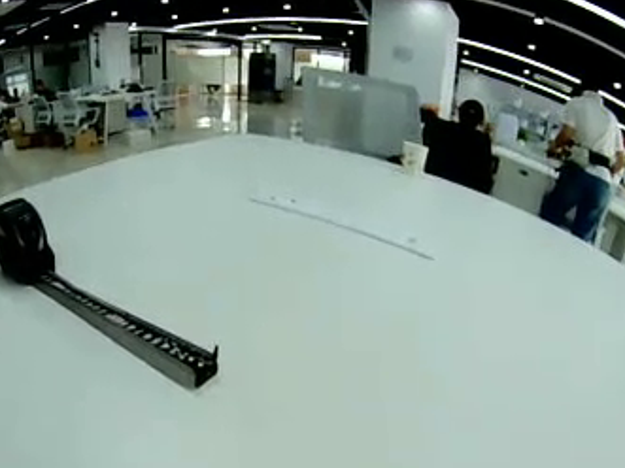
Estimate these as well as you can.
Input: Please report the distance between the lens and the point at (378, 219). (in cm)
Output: 58.3
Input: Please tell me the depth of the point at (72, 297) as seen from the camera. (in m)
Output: 0.312
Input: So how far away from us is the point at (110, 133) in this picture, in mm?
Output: 4376
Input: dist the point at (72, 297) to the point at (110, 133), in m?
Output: 4.800
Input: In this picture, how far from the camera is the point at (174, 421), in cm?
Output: 21.5
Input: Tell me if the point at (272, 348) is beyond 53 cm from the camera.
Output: No.
